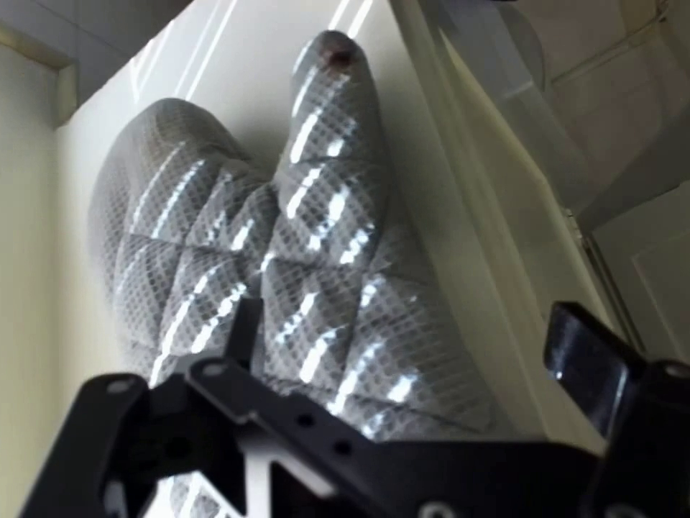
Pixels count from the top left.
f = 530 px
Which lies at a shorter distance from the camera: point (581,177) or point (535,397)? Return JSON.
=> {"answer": "point (535,397)"}
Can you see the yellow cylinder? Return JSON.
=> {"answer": false}
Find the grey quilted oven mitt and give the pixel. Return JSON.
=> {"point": [300, 287]}
